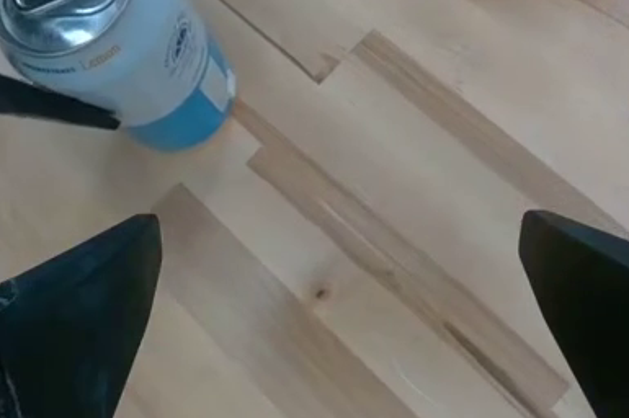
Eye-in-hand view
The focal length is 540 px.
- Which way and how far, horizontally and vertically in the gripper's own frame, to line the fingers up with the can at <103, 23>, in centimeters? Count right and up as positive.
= (-7.8, 3.3)
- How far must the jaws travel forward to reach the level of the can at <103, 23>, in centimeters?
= 8.8
